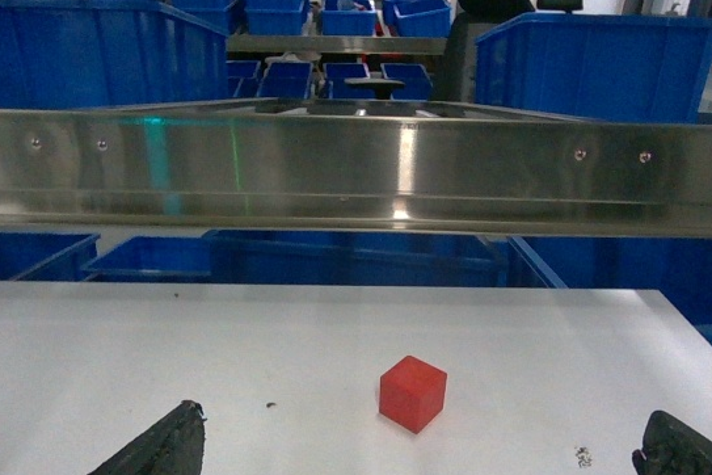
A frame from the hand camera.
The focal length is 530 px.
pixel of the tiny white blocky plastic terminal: not in the image
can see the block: true
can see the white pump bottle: false
